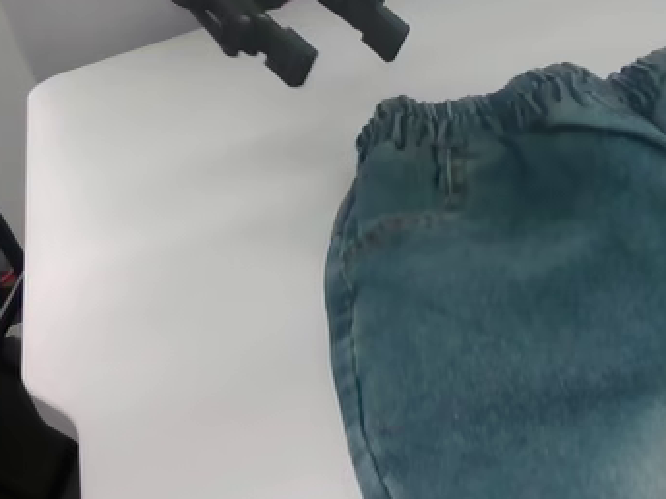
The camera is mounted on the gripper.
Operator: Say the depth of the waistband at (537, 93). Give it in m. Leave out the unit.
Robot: 0.601
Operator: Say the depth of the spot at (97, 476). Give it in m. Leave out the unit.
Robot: 0.485
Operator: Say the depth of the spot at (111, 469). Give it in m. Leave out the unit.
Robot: 0.487
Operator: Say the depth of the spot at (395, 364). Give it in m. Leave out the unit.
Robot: 0.481
